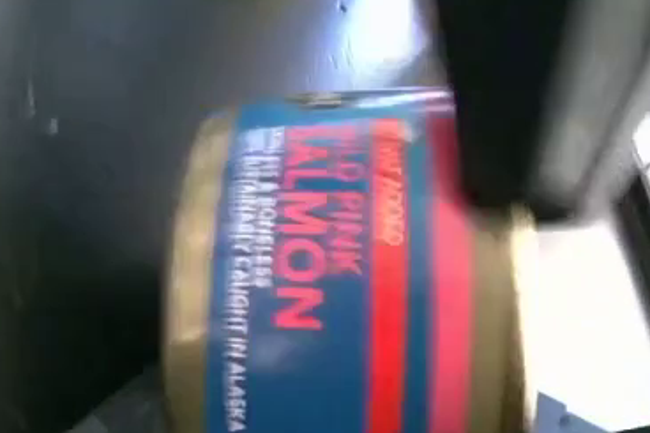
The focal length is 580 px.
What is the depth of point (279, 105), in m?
0.089
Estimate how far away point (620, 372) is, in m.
0.301
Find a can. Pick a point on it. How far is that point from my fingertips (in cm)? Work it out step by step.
Where the fingertips would meet: at (323, 369), depth ≈ 10.9 cm
Can: at (348, 402), depth ≈ 6.8 cm
Ahead = object depth - fingertip depth = 6.8 - 10.9 = -4.1 cm
Right of the fingertips ≈ -0.1 cm
Down from the fingertips ≈ -0.3 cm
Distance = √(ahead² + right² + down²) = √((-4.1)² + (-0.1)² + (-0.3)²) = 4.1 cm
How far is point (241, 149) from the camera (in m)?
0.081
